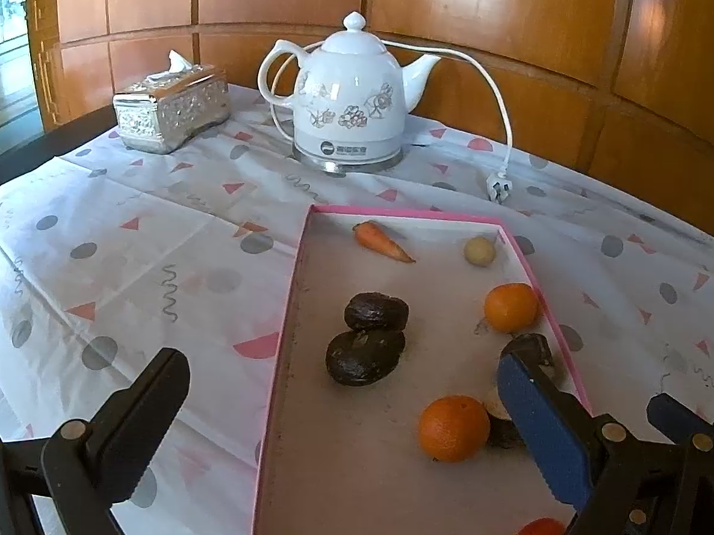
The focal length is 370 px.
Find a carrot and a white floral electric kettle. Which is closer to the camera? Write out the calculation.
Carrot: pixel (382, 241), depth ≈ 32.1 cm
White floral electric kettle: pixel (352, 105), depth ≈ 40.9 cm
Depths: 32.1 < 40.9
Answer: carrot
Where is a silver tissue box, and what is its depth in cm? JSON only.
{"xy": [171, 111], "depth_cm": 47.7}
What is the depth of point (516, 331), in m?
0.257
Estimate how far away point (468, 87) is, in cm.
50.2
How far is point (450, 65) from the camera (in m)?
0.494
